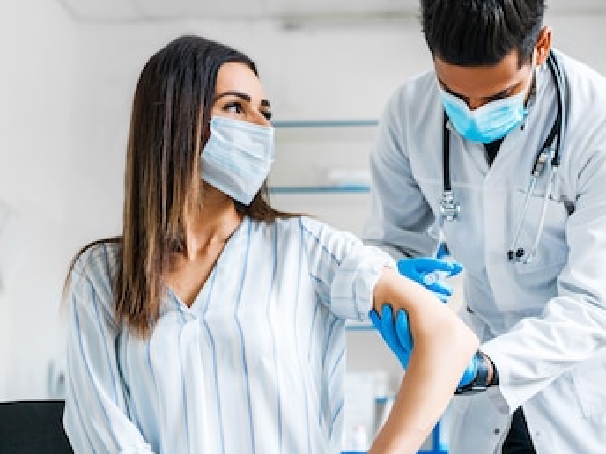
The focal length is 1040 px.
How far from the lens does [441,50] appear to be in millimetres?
1356

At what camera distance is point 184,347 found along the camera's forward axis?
4.04 ft

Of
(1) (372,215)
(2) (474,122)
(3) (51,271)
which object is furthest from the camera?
(3) (51,271)

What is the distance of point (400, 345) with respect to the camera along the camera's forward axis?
4.10 ft

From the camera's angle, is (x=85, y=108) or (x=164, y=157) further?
(x=85, y=108)

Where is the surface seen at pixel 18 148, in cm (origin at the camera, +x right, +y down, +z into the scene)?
(-111, -31, 417)

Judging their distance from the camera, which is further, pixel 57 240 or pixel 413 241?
pixel 57 240

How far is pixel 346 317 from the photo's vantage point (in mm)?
1276

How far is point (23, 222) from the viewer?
4188 millimetres

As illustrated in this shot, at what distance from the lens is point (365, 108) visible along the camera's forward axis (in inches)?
181

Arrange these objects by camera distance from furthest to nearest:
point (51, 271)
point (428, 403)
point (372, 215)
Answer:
point (51, 271) → point (372, 215) → point (428, 403)

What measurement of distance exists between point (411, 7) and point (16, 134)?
1775 millimetres

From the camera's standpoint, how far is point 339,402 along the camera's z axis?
128 cm

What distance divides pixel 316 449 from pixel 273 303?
182 mm

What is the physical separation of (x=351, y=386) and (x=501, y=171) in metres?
2.01

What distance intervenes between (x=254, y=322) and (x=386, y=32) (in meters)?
3.62

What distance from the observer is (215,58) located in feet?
4.56

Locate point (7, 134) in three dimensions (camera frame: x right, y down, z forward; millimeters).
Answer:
(-1128, -354, 4081)

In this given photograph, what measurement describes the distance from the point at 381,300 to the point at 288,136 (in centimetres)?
336

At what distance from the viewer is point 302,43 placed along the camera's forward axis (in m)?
4.71

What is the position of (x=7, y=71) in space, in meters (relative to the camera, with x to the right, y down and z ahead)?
(-1.13, -0.60, 4.10)

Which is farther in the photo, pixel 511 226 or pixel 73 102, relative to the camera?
pixel 73 102

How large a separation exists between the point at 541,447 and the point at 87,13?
3.79m
